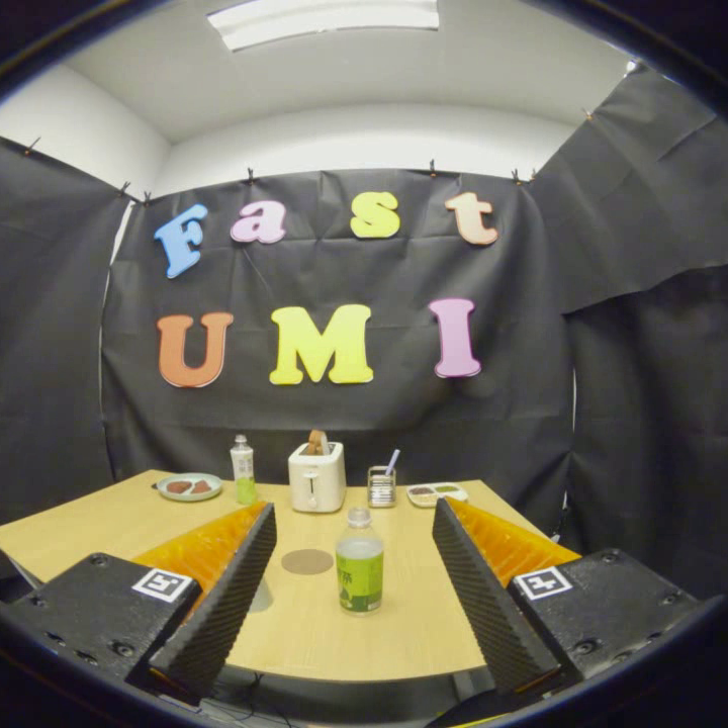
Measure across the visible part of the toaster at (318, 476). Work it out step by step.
Physical size ≈ 13.4 cm
Opposite edges: (289, 478), (345, 476)
Size in the image = sqrt((345 - 289)^2 + (478 - 476)^2) = 56 px
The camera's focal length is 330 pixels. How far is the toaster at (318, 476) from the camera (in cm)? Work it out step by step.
Depth = focal length * physical size / size in the image = 330 * 13.4 / 56 = 79.0 cm
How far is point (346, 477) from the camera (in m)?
1.02
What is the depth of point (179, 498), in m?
0.70
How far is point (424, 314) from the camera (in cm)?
106.7
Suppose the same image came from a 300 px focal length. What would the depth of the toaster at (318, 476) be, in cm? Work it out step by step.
Depth = focal length * physical size / size in the image = 300 * 13.4 / 56 = 71.8 cm
